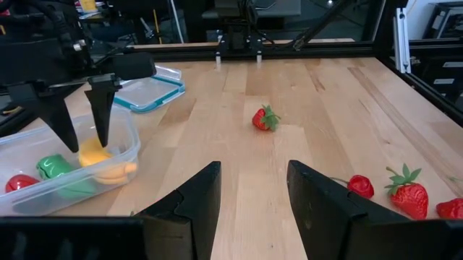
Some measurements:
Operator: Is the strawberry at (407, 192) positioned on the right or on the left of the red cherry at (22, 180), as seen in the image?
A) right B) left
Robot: A
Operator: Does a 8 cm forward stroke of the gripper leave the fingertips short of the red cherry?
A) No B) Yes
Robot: B
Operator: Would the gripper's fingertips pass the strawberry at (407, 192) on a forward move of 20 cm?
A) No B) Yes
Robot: B
